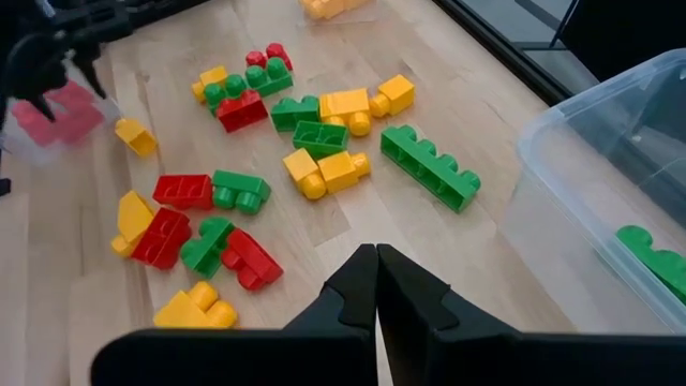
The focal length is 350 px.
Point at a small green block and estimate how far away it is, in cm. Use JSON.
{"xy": [200, 250], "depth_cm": 36.8}
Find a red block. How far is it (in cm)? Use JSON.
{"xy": [247, 258], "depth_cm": 35.9}
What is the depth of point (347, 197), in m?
0.413
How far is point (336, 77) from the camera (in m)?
0.515
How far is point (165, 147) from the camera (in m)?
0.489
